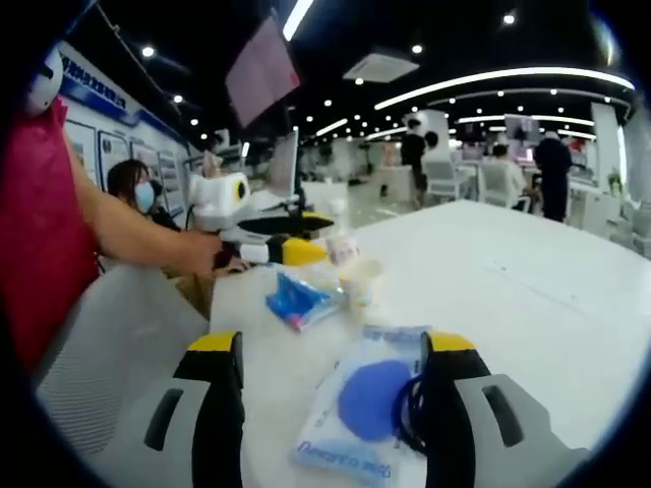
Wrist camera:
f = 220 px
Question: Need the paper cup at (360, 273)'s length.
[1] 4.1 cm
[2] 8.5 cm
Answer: 2

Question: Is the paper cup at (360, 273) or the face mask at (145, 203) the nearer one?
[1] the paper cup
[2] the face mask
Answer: 1

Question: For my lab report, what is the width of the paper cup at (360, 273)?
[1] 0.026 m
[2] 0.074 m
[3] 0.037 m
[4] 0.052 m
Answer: 4

